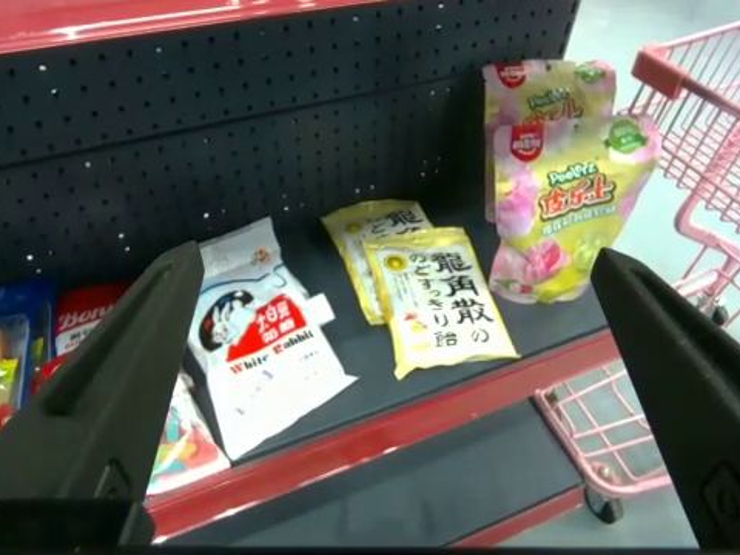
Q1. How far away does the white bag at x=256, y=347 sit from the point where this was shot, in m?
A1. 0.488 meters.

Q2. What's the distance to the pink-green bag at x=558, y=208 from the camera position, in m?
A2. 0.518 meters.

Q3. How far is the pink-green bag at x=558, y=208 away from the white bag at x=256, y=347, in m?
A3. 0.332 meters.

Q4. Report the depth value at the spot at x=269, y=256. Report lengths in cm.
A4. 55.7 centimeters.

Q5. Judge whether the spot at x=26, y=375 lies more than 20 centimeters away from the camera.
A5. Yes.

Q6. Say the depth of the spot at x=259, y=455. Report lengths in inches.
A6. 18.0 inches.

